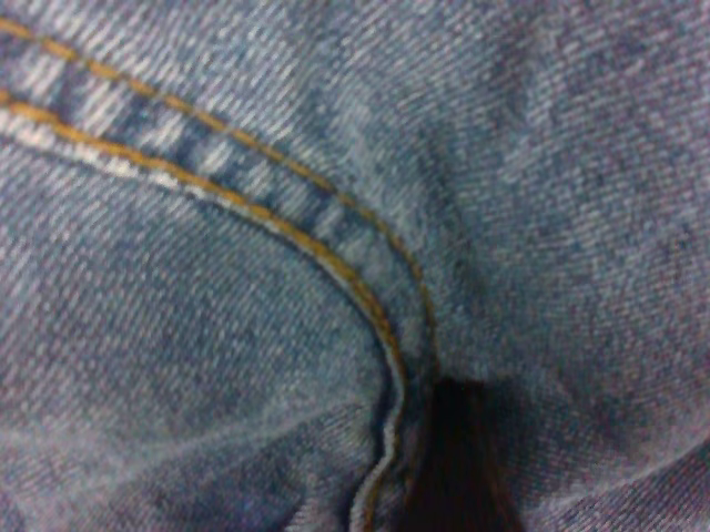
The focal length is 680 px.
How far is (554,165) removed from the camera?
0.093 meters

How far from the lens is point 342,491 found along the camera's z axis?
0.111 meters

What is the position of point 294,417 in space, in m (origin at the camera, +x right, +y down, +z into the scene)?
(-0.011, 0.023, 0.107)

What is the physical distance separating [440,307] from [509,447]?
25 millimetres

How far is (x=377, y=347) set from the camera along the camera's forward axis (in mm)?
105

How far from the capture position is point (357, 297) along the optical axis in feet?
0.337

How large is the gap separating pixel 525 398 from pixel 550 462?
1.1 centimetres

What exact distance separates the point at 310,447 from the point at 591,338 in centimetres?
4.7

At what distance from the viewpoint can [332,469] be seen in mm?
109

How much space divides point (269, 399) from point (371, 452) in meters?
0.019

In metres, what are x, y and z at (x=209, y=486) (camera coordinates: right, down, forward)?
(-0.025, 0.034, 0.111)

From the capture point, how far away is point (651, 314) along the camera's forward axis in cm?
9.7

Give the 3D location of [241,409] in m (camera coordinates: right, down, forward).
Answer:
(-0.019, 0.021, 0.104)

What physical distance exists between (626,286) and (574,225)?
0.038 ft

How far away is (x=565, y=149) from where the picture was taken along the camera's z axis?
0.302ft

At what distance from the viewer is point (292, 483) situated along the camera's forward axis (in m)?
0.111

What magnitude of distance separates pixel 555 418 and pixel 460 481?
24mm

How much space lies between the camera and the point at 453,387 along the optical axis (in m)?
0.117
